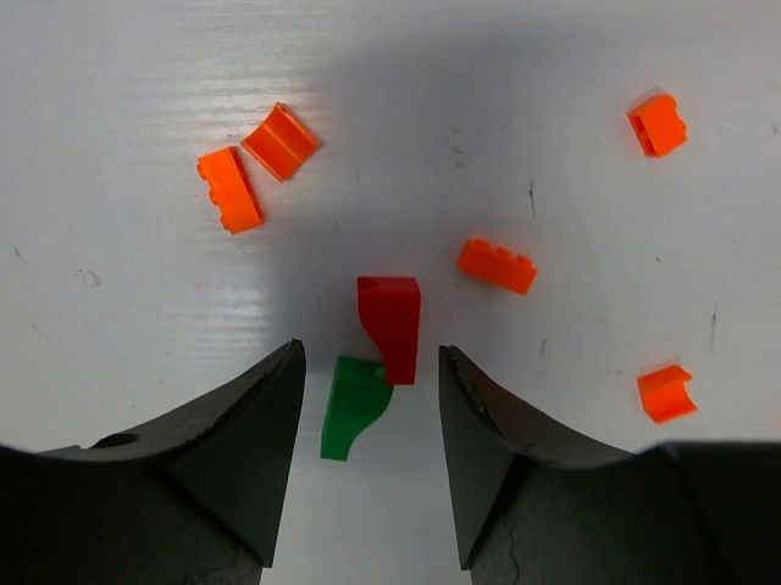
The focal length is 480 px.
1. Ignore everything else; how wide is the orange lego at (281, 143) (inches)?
Maybe 0.6 in.
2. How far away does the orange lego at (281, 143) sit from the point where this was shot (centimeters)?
It's 13.7 cm away.
